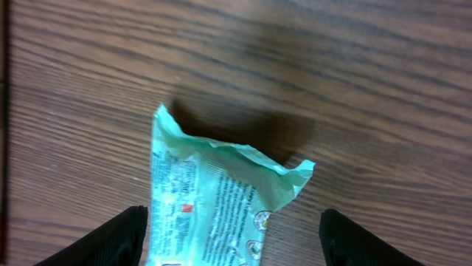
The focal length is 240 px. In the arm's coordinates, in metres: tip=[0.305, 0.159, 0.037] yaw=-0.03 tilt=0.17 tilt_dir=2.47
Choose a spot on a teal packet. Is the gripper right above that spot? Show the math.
Teal packet: pixel (220, 188)
Going straight down, the gripper lands at: (239, 193)
Offset right in the image ≈ -0.010 m
Offset up in the image ≈ 0.002 m
Image right, in the arm's axes = (cos(yaw), sin(yaw)) = (cos(-0.03), sin(-0.03)) = (1.000, -0.030)
Image up, in the arm's axes = (-sin(yaw), cos(yaw)) = (0.030, 1.000)
Move = offset right × image right + offset up × image up = -0.010 × (1.000, -0.030) + 0.002 × (0.030, 1.000) = (-0.010, 0.002) m
Target = tip + move = (0.305, 0.159) + (-0.010, 0.002) = (0.295, 0.161) m
Distance to move = √((-0.010)² + 0.002²) = 0.010 m
Lined up (within 0.02 m)? 0.010 < 0.02, so yes
